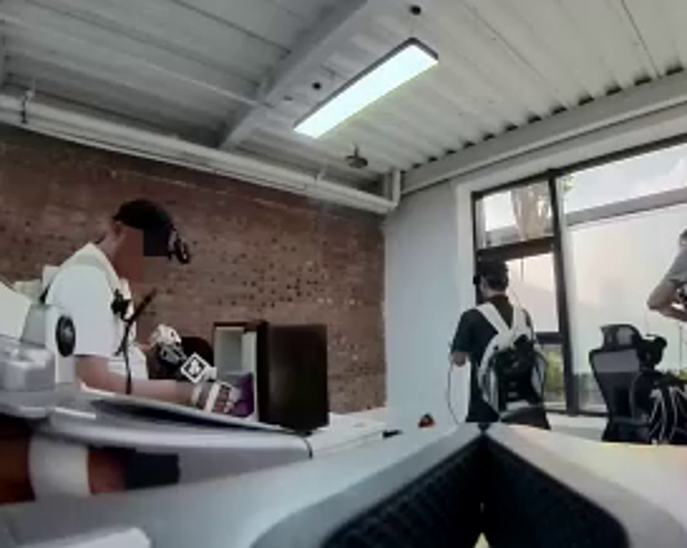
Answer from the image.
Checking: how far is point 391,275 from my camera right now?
About 163.7 inches from the camera.
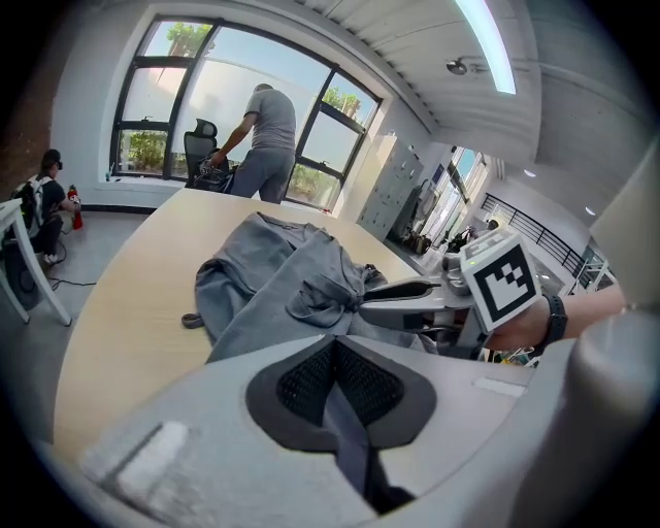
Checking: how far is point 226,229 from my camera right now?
About 14.5 inches from the camera.
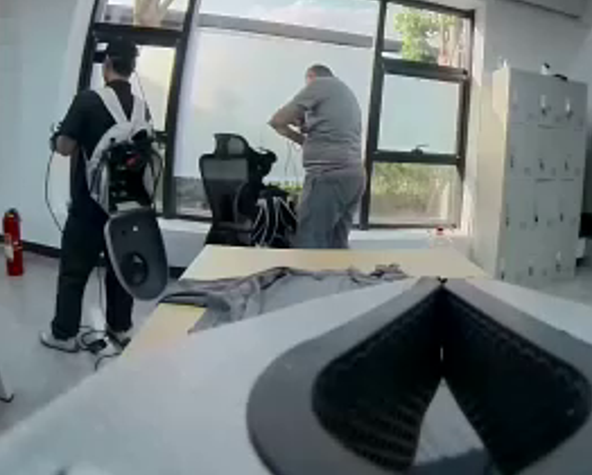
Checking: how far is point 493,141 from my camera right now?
About 87.5 inches from the camera.
